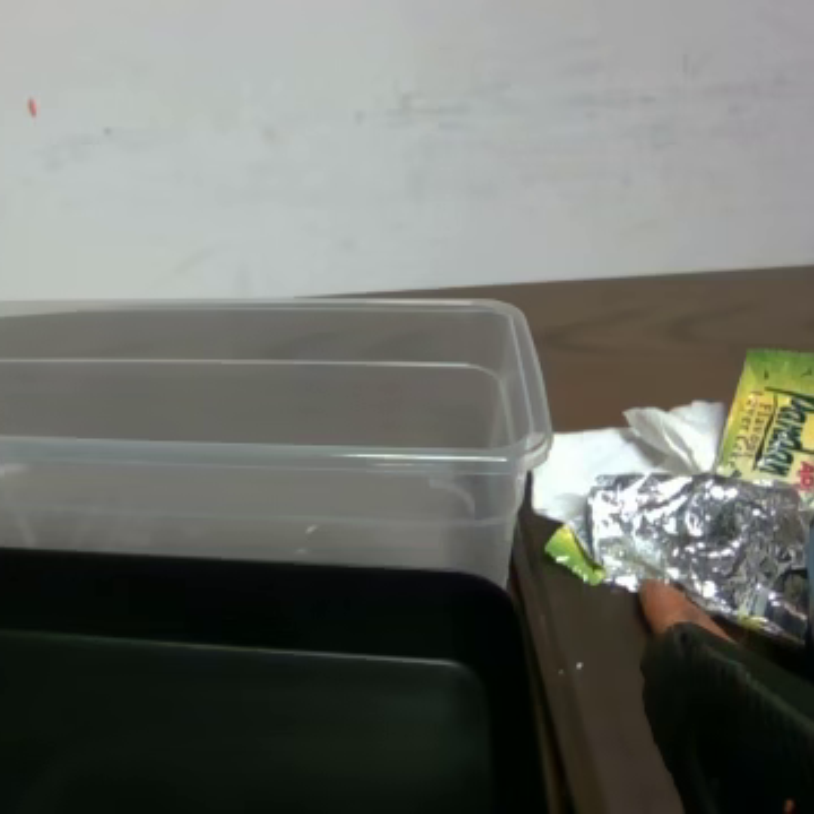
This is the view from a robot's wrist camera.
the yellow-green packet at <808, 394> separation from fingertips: 32 centimetres
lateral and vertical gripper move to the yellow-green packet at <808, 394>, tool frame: right: 22 centimetres / down: 6 centimetres
